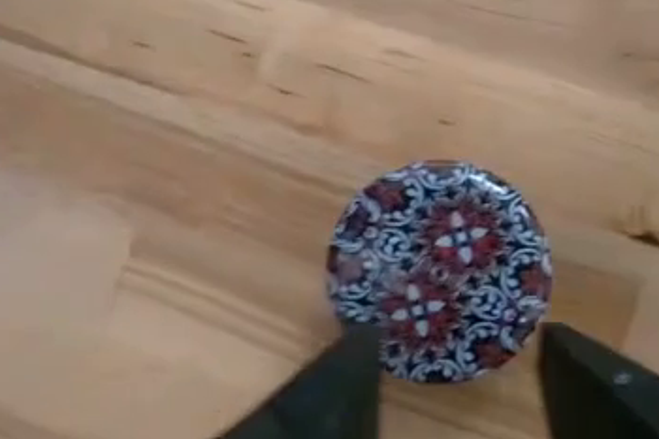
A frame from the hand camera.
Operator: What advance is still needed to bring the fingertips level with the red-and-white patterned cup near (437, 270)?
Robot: It's 5.4 cm.
